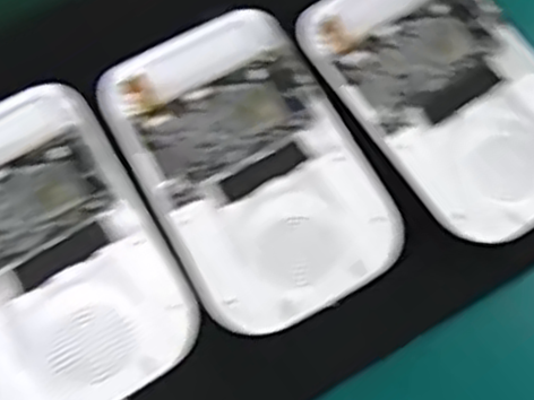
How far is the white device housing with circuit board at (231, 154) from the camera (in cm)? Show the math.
Endpoints: (180, 33), (327, 308)
Actual span ≈ 15.5 cm
Span in pixels = √((327 - 180)² + (308 - 33)²) = 312 px
Focal length ≈ 840 px
Distance from the camera = focal length × actual span / span in pixels = 840 × 15.5 / 312 = 41.7 cm
